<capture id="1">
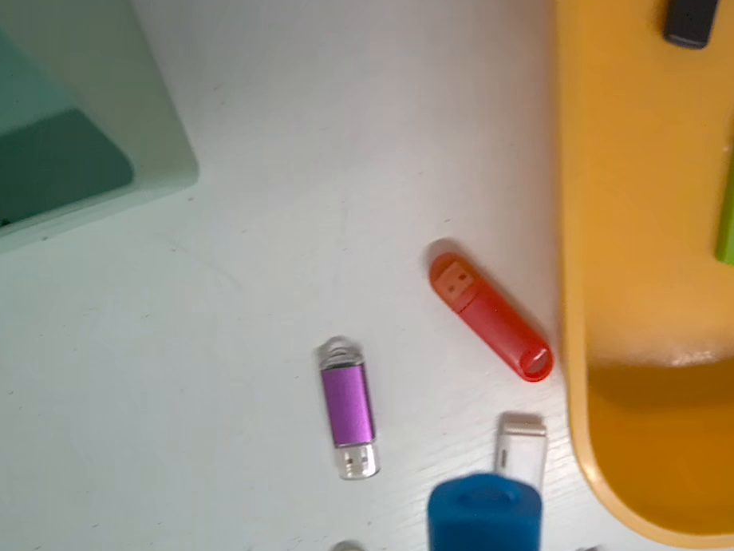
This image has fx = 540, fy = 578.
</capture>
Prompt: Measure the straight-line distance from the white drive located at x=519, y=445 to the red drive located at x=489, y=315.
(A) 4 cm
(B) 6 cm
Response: B

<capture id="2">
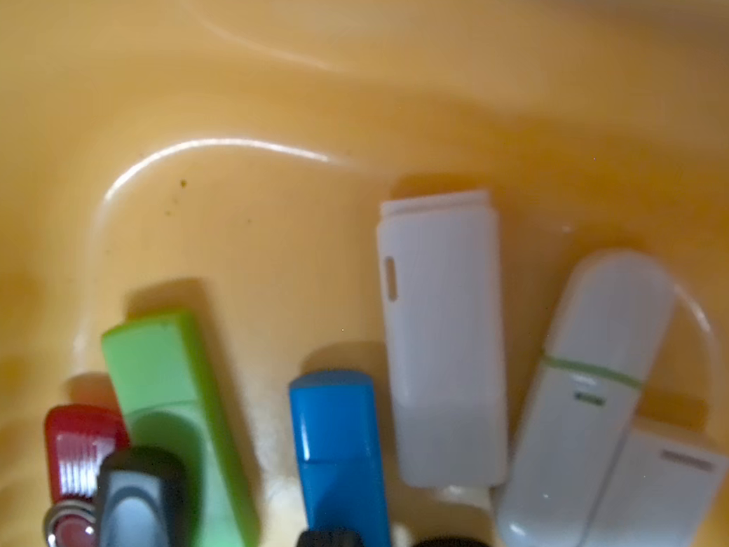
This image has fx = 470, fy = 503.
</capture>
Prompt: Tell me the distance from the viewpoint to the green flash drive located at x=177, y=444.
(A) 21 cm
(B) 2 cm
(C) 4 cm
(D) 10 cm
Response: D

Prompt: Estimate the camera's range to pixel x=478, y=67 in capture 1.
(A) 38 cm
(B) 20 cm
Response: B

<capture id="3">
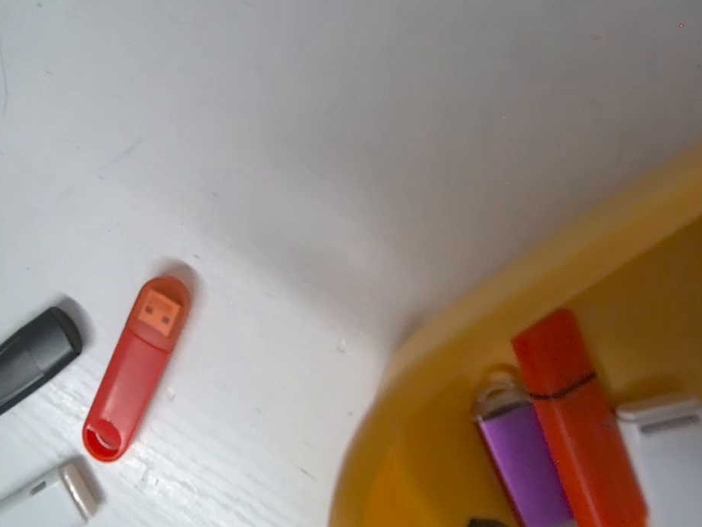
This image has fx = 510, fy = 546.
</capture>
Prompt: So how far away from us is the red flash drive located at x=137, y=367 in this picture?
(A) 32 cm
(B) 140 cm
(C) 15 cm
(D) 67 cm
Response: C

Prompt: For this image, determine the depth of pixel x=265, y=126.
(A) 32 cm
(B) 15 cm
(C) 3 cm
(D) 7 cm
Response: B

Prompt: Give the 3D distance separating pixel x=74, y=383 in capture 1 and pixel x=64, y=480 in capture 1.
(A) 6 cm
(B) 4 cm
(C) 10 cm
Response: B

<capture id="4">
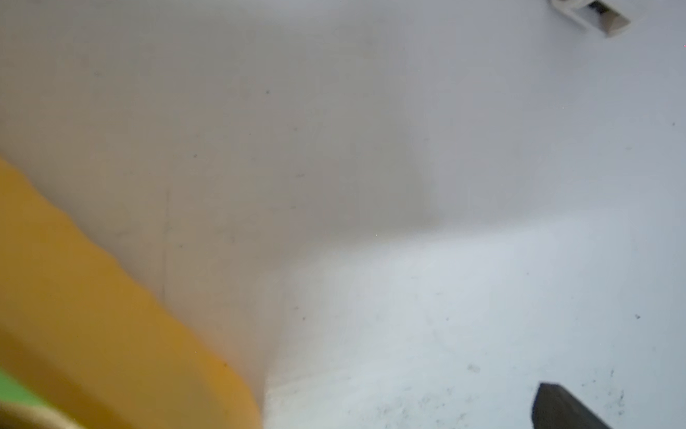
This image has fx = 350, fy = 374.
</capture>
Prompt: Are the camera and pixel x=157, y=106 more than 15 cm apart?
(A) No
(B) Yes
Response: A

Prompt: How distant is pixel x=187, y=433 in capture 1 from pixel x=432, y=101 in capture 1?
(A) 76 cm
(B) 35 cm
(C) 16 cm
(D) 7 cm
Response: C

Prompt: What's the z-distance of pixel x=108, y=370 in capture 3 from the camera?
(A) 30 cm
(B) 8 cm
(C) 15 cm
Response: C

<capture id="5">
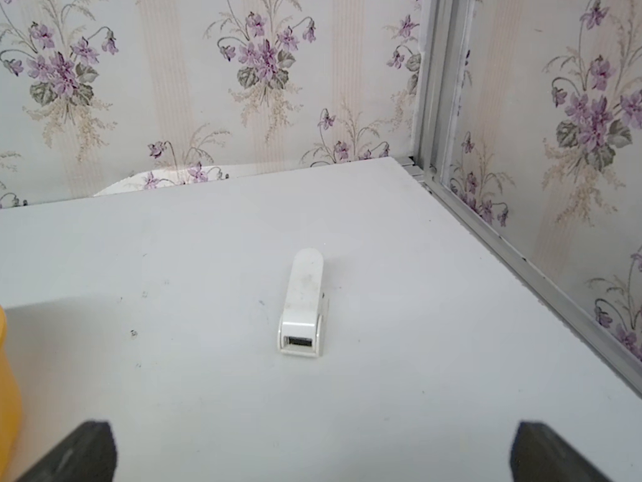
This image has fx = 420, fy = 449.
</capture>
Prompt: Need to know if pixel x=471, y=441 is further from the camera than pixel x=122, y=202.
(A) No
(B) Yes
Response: A

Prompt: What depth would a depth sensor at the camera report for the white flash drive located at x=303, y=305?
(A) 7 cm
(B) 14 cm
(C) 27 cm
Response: C

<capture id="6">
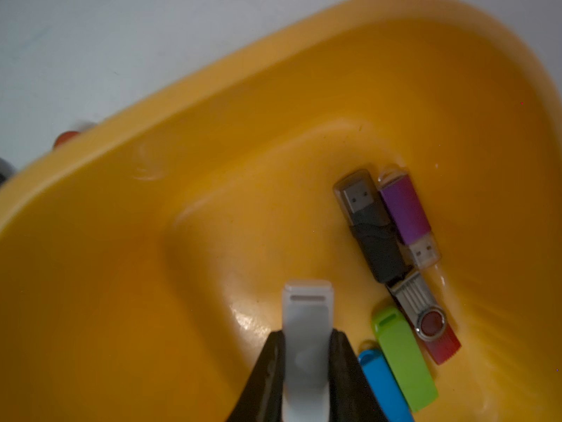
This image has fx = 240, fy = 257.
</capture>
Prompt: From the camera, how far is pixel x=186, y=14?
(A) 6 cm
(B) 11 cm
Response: B

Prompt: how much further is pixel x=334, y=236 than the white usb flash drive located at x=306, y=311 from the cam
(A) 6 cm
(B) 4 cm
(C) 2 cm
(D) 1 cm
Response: B

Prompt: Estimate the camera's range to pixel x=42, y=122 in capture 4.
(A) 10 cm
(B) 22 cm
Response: A

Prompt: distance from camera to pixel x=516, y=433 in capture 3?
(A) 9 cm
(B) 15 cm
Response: B

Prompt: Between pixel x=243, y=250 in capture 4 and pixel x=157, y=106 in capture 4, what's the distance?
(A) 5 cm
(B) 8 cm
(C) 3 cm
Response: A

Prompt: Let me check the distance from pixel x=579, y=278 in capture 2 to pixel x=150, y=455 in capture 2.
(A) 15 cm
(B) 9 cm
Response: B

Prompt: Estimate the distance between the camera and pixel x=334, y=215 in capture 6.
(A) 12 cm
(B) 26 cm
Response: A

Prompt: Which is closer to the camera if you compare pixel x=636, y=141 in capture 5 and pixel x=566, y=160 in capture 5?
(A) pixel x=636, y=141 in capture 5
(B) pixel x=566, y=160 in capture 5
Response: A

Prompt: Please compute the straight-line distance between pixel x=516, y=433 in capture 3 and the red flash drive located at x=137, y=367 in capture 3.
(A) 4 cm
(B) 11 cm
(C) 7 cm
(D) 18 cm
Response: B

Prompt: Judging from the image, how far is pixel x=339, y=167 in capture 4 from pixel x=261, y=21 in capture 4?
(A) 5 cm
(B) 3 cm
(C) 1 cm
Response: A

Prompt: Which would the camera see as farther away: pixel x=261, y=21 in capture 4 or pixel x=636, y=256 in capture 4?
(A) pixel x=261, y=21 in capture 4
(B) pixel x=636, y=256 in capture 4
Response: B

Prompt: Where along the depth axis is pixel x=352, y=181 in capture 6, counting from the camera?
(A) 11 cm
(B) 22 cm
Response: A

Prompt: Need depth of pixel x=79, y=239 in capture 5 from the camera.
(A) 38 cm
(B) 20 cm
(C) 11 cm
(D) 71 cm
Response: A

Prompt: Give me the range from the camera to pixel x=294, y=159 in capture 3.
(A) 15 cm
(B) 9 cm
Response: A

